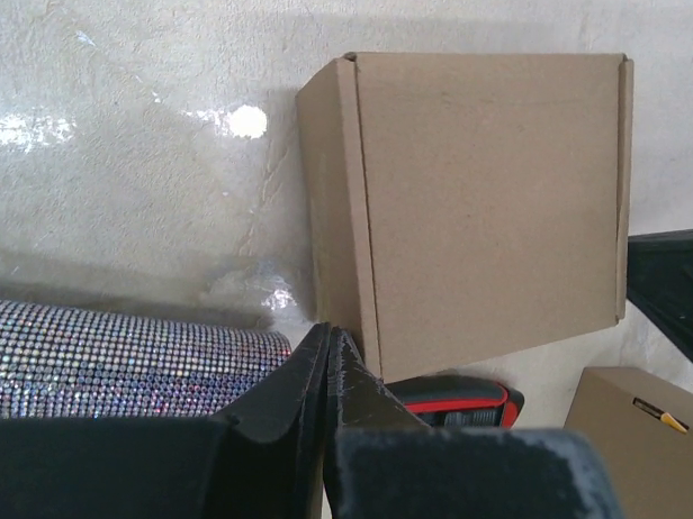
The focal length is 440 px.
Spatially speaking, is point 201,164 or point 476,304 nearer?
point 476,304

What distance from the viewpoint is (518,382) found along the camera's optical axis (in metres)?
0.258

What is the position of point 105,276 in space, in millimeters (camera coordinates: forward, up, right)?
(169, -7, -92)

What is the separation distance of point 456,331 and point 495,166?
0.057 m

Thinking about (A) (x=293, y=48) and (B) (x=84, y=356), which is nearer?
(B) (x=84, y=356)

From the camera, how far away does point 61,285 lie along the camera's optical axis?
0.539 ft

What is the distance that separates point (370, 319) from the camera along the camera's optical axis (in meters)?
0.138

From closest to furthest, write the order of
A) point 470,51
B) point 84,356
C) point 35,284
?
point 84,356 → point 35,284 → point 470,51

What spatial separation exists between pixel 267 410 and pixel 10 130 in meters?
0.140

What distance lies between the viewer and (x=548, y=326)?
0.526 feet

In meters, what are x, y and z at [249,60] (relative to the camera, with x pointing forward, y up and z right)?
(0.168, 0.076, -0.037)

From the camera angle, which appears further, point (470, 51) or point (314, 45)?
point (470, 51)

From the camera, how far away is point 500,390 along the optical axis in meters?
0.235

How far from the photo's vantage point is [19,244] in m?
0.157

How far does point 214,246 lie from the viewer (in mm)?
180

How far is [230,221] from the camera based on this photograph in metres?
0.180

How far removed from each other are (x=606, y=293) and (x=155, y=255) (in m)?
0.177

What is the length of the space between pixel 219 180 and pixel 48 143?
5.8 centimetres

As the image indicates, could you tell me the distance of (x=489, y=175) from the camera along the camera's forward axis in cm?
14.3

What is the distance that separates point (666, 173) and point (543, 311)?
0.175 meters

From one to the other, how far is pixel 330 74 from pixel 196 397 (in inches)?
4.54

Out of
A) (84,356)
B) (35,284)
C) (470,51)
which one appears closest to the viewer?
(84,356)

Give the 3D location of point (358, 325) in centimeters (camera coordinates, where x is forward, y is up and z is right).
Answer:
(14.1, -2.1, 0.4)
